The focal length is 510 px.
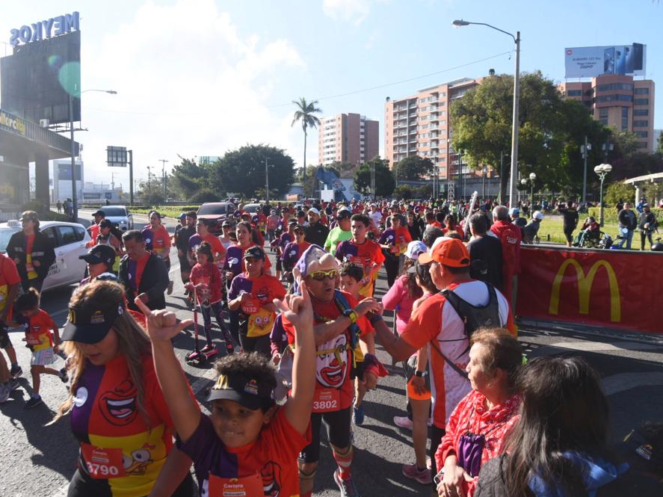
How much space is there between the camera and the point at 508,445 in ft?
5.82

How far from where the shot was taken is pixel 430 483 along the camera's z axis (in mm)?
4035

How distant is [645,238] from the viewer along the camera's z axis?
75.6 ft

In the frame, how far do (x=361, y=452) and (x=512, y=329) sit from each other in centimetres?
174

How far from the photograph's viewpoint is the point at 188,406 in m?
2.11

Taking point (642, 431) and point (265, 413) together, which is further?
point (642, 431)

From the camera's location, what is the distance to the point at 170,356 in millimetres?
2057

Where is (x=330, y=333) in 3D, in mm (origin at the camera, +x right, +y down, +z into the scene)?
(-9, 457, 2768)

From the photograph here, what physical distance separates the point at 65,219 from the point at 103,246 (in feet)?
97.7

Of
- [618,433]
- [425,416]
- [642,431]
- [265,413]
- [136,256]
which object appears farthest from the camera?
[136,256]

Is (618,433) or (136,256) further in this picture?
(136,256)

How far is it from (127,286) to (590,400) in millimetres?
5475

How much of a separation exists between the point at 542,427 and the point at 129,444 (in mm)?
1730

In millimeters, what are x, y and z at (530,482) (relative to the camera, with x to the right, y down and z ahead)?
(627, 739, 1651)

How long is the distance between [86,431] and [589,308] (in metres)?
8.24

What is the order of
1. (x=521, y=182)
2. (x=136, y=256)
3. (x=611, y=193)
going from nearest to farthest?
(x=136, y=256)
(x=611, y=193)
(x=521, y=182)

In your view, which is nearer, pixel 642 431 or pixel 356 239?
pixel 642 431

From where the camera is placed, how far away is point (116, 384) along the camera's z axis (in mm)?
2315

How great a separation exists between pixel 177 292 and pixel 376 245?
21.3 ft

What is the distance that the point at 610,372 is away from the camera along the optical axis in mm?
6742

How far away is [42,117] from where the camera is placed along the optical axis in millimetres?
38003

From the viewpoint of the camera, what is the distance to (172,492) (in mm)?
2157

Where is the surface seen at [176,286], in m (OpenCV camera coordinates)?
(-3.94, 0.96, 12.94)
